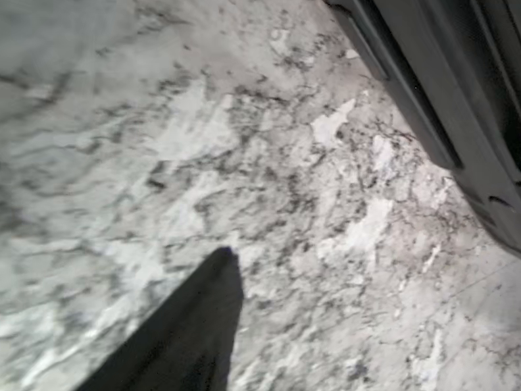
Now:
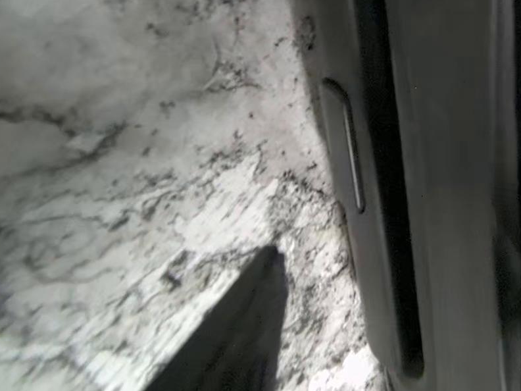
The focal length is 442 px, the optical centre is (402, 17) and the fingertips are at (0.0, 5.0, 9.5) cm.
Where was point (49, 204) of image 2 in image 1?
[28, 141]
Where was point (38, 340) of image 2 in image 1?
[56, 237]
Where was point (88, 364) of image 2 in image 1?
[105, 251]
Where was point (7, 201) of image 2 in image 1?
out of view
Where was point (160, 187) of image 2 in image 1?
[119, 116]
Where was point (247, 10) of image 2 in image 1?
out of view
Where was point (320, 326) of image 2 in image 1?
[313, 205]
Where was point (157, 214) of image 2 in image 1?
[125, 137]
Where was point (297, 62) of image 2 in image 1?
out of view
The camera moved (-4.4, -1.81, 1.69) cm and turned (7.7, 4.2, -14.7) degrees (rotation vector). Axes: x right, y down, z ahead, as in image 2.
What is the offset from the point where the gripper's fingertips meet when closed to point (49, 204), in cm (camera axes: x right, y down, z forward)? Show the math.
In image 1: (28, 141)
Lens distortion: small
Without the rotation = (28, 141) rotated by (-7.7, -4.2, 14.7) degrees = (-76, 102)
Shift in x = -76 - 49 = -125 px
Pixels from centre = -76 - 402 = -478 px
Depth = (focal length · move right - pixels from centre · move ahead) / shift = (442 · (-4.4) - (-478) · 1.69) / (-125) = (-1944.8 - (-807.82)) / (-125) = -1136.98 / (-125) = 9.1 cm
Right of the camera ≈ -7.3 cm
Down from the camera ≈ 3.6 cm
Offset = (right, down, depth) - fingertips = (-7.3, 3.6, 9.1) - (0.0, 5.0, 9.5) = (-7.3, -1.4, -0.4) cm
Would the fingertips close on that exact spot? no
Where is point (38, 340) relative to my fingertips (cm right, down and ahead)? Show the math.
In image 1: (56, 237)
Lens distortion: small
Without the rotation = (56, 237) rotated by (-7.7, -4.2, 14.7) degrees = (-87, 218)
Shift in x = -87 - 38 = -125 px
Pixels from centre = -87 - 402 = -489 px
Depth = (focal length · move right - pixels from centre · move ahead) / shift = (442 · (-4.4) - (-489) · 1.69) / (-125) = (-1944.8 - (-826.41)) / (-125) = -1118.39 / (-125) = 8.9 cm
Right of the camera ≈ -7.4 cm
Down from the camera ≈ 6.1 cm
Offset = (right, down, depth) - fingertips = (-7.4, 6.1, 8.9) - (0.0, 5.0, 9.5) = (-7.4, 1.1, -0.6) cm
Would the fingertips close on that exact spot? no
